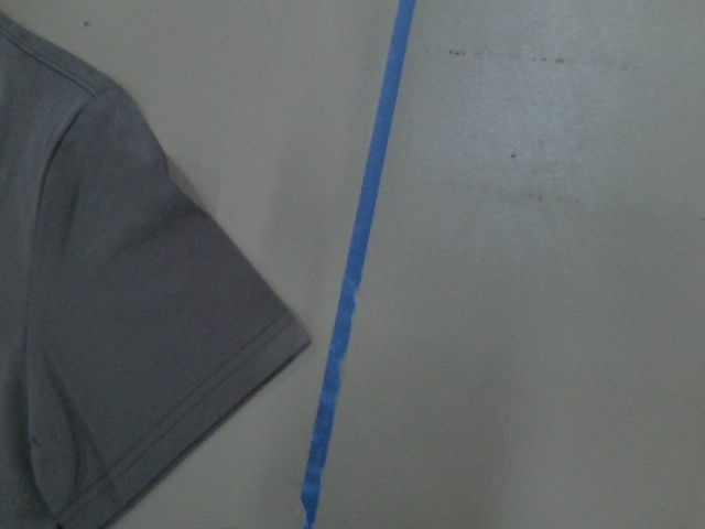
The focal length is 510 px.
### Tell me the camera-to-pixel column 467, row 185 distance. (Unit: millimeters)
281 mm

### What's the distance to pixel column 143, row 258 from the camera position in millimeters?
305 mm

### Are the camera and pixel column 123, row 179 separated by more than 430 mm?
no

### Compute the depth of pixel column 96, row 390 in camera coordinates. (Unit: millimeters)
296 mm

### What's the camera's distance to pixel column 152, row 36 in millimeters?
330 mm

